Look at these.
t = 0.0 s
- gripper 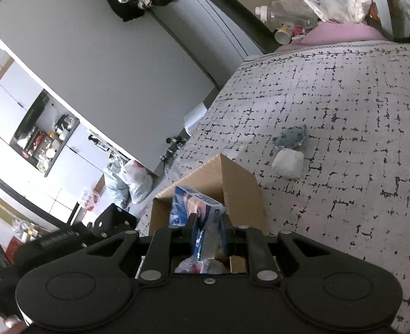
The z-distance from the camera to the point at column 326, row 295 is 4 cm.
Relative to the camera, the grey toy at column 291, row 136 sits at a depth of 29 cm.
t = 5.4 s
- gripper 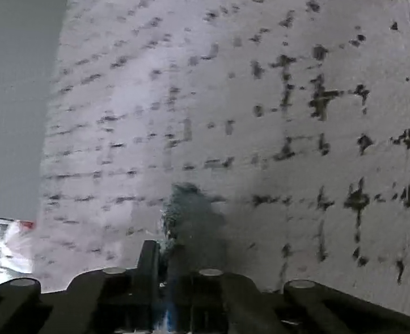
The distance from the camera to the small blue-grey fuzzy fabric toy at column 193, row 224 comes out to 23 cm.
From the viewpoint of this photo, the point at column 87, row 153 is 35 cm away.
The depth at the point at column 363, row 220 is 15 cm.
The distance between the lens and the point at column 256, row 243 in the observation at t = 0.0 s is 8 cm.
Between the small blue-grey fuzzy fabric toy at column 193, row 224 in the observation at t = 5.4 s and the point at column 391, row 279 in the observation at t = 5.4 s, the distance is 12 cm.
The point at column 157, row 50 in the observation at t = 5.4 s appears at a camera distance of 28 cm.
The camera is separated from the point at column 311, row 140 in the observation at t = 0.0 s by 29 cm.
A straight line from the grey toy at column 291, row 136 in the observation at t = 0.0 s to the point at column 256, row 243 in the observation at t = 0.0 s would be 26 cm long.
